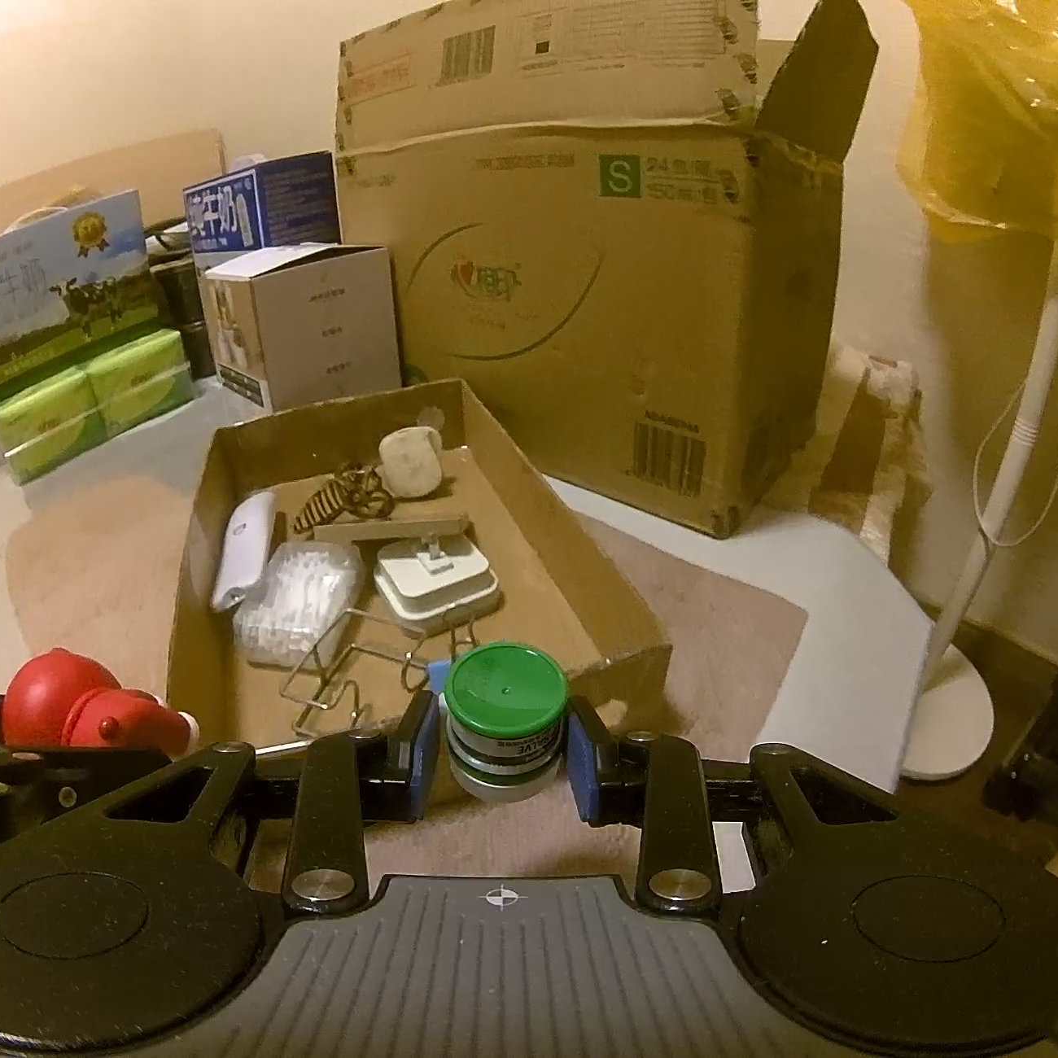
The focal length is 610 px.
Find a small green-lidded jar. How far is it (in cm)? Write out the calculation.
Position in the image: (504, 692)
Edges: (492, 801), (510, 642)
Size in the image = √((510 − 492)² + (801 − 642)²) = 160 px
Physical size ≈ 3.7 cm
Depth = focal length × physical size ÷ size in the image = 610 × 3.7 ÷ 160 = 14.1 cm
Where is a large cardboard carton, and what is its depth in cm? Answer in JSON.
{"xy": [631, 291], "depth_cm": 35.7}
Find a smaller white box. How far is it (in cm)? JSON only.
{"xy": [300, 325], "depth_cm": 45.3}
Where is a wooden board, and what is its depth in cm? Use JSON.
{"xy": [160, 167], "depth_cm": 139.7}
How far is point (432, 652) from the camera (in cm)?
33.8
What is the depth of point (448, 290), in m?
0.461
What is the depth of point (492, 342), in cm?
45.7
